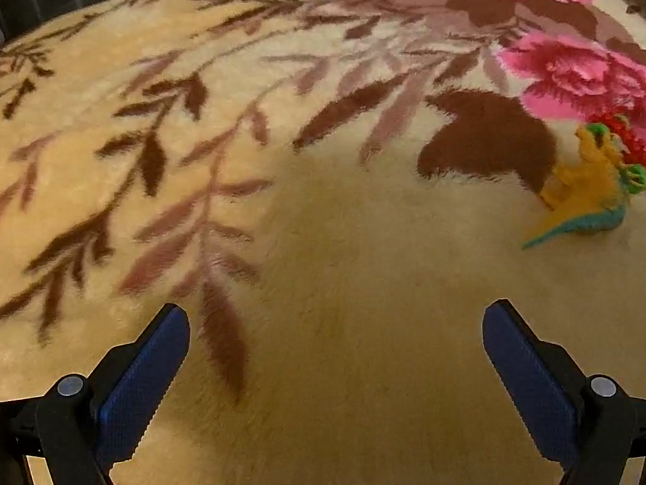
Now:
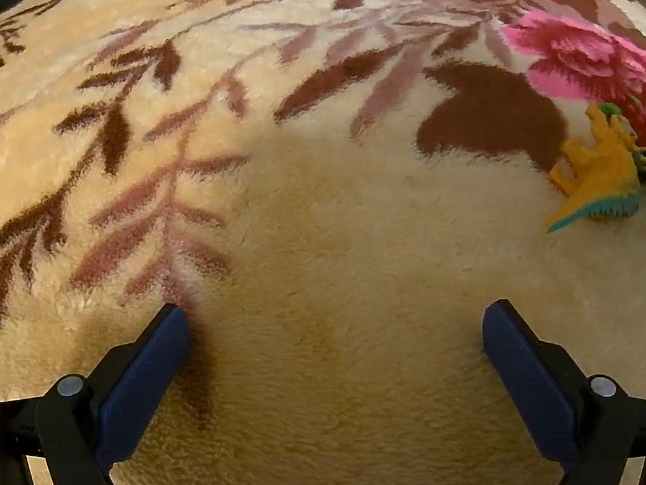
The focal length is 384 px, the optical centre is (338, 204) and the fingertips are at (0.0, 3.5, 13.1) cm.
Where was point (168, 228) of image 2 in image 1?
[204, 242]
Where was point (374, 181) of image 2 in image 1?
[380, 200]
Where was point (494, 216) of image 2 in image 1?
[485, 229]
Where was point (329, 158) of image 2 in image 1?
[341, 181]
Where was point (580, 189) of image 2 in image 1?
[563, 206]
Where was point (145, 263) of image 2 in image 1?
[186, 272]
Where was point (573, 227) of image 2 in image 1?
[557, 240]
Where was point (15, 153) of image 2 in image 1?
[58, 175]
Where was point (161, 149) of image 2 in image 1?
[195, 174]
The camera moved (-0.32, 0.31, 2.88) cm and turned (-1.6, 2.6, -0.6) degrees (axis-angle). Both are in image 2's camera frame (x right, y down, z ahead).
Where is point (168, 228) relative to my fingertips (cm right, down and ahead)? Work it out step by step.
Same point in image 1: (204, 242)
Lens distortion: too large to triangulate
Depth ≈ 14.6 cm
Right of the camera ≈ -7.0 cm
Down from the camera ≈ 1.0 cm
From the fingertips = (right, down, depth) − fingertips = (-7.0, 1.0, 14.6) − (0.0, 3.5, 13.1) = (-7.0, -2.5, 1.5) cm
If I closed now, would that point be between the fingertips? no
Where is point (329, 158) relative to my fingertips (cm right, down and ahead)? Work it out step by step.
Same point in image 1: (341, 181)
Lens distortion: small
Corrected for the turn = (341, 181) rotated by (1.6, -2.6, 0.6) degrees = (324, 170)
Disparity in y = 170 − 158 = 12 px
Pixels from centre = 170 − 204 = -34 px
Depth = (focal length × move down − pixels from centre × move ahead) ÷ disparity = (384 × 0.31 − (-34) × 2.88) ÷ 12 = (119.04 − (-97.92)) ÷ 12 = 216.96 ÷ 12 = 18.1 cm
Right of the camera = (x − centre x) × depth ÷ focal length = (329 − 338) × 18.1 ÷ 384 = -0.4 cm
Down from the camera = (y − centre y) × depth ÷ focal length = (158 − 204) × 18.1 ÷ 384 = -2.2 cm
From the fingertips = (right, down, depth) − fingertips = (-0.4, -2.2, 18.1) − (0.0, 3.5, 13.1) = (-0.4, -5.7, 5.0) cm
If I closed now, would that point be between the fingertips? no
